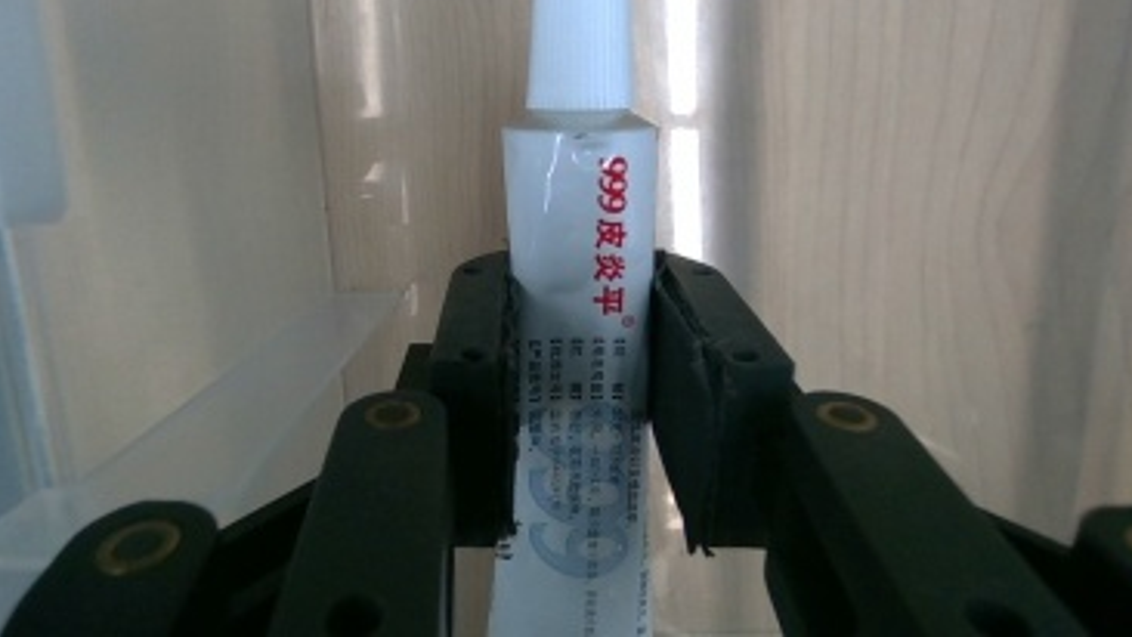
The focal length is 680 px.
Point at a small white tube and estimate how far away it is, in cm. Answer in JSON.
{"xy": [583, 146], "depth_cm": 8.9}
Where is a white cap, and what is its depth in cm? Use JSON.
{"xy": [583, 10], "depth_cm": 9.0}
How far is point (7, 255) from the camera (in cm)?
15.3
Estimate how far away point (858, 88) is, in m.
0.14
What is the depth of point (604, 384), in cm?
9.5
